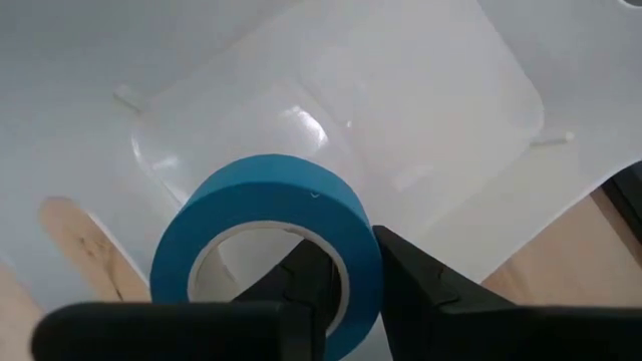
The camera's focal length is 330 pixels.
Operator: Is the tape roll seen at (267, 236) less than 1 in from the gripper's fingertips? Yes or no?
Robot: No
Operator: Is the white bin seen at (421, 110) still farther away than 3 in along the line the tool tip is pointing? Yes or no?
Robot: No
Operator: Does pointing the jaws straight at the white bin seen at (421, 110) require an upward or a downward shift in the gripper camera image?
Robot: Up
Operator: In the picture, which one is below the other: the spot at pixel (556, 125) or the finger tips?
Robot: The finger tips
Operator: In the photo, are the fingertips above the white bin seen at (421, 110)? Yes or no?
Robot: No
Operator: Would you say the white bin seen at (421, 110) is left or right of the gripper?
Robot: Right
